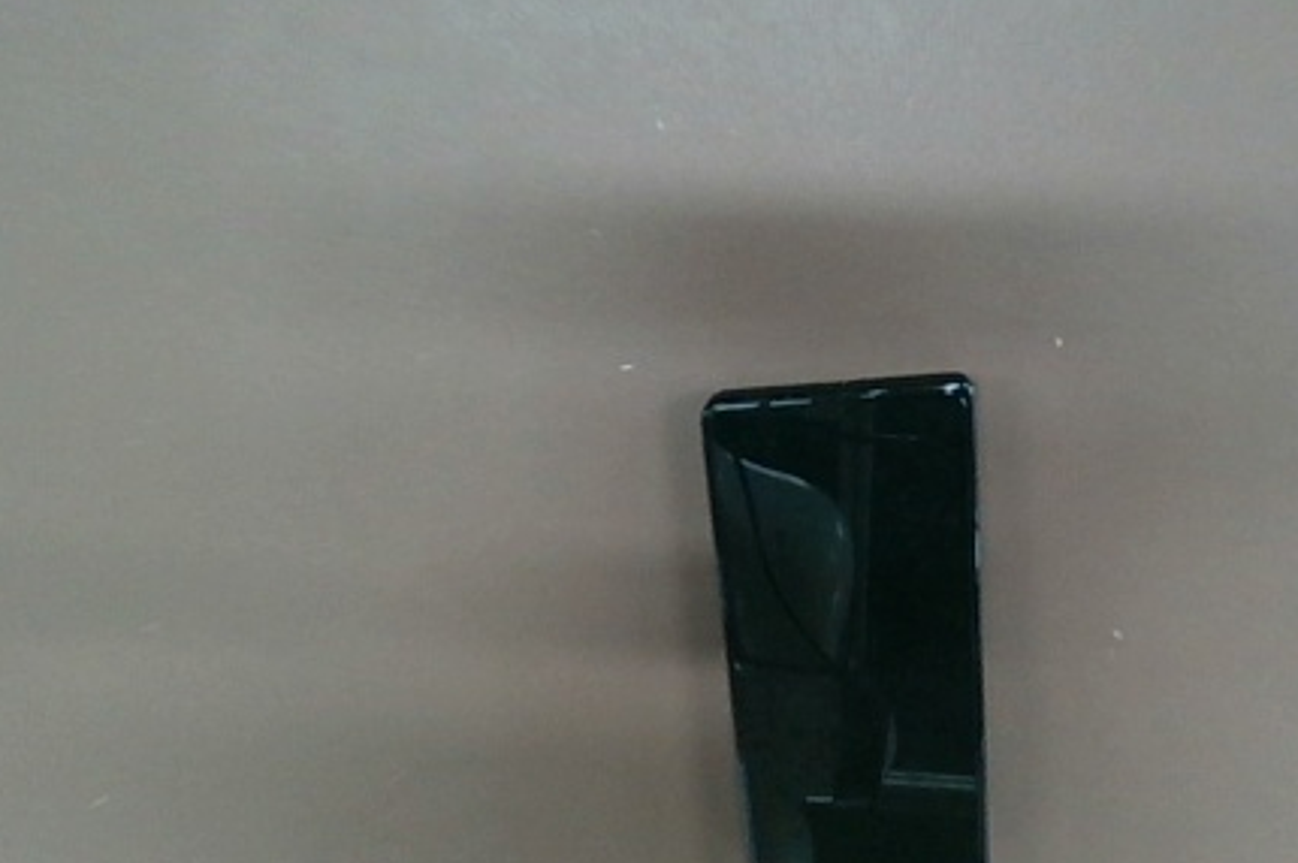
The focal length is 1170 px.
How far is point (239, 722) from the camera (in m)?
0.339
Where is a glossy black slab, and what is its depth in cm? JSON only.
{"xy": [837, 481], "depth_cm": 30.8}
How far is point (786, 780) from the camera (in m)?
0.337
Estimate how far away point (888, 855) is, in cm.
34.5
